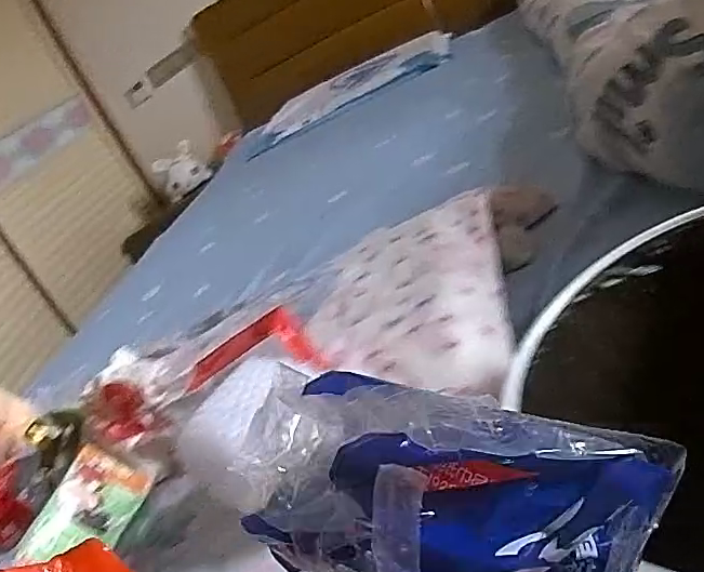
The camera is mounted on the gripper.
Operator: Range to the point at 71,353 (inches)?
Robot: ~48 in
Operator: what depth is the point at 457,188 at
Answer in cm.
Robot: ~81 cm
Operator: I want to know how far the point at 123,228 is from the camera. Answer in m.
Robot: ~2.63 m
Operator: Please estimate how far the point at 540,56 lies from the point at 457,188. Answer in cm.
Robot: ~65 cm
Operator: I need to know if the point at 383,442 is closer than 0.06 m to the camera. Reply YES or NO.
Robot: NO
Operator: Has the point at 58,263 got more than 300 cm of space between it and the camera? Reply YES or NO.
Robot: NO
